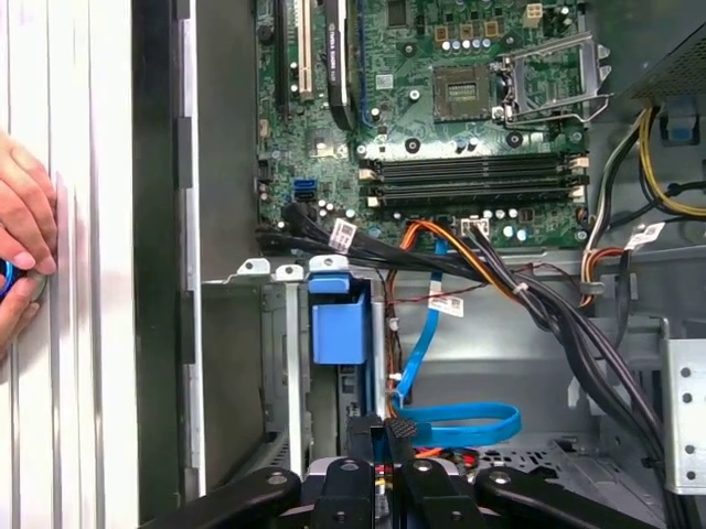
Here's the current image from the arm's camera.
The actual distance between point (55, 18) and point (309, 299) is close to 39.9cm.
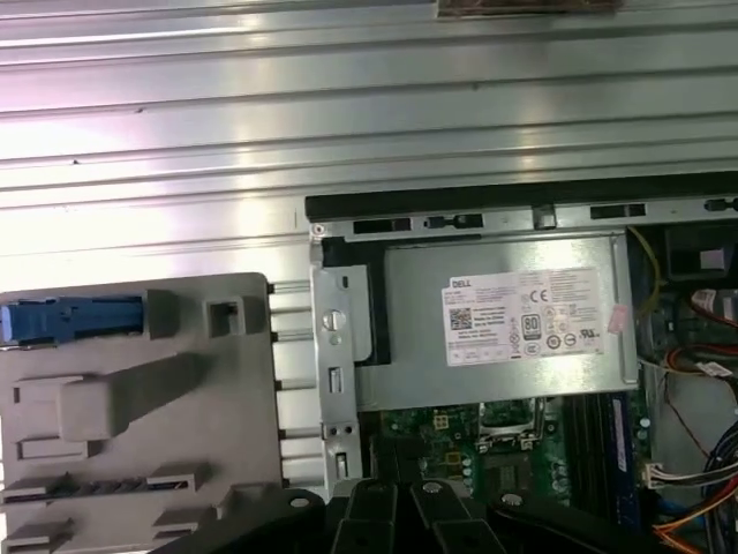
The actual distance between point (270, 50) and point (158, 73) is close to 9.6cm.
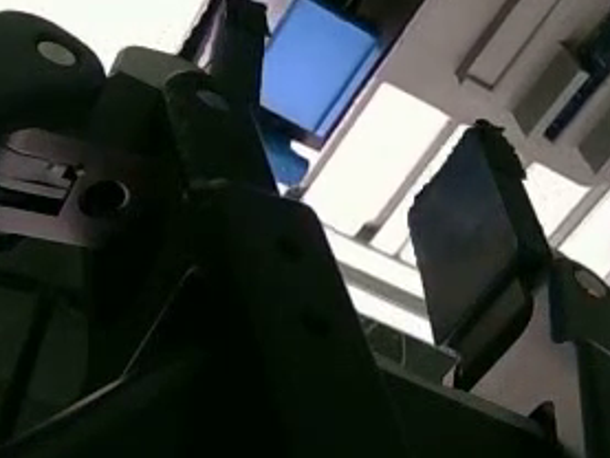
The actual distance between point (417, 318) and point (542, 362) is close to 33.3cm.
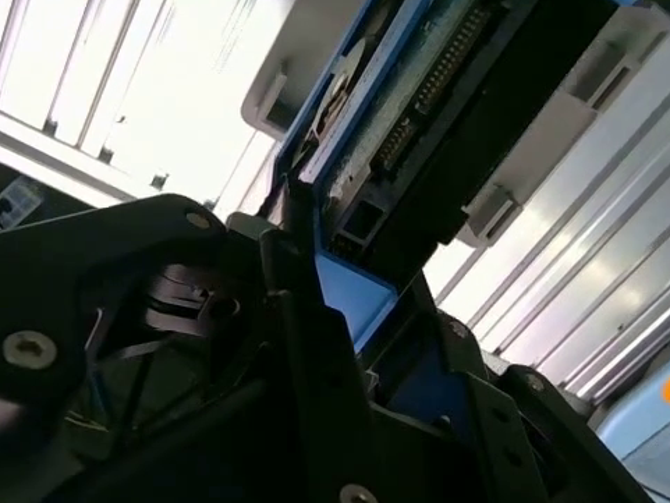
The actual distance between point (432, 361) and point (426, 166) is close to 4.1cm.
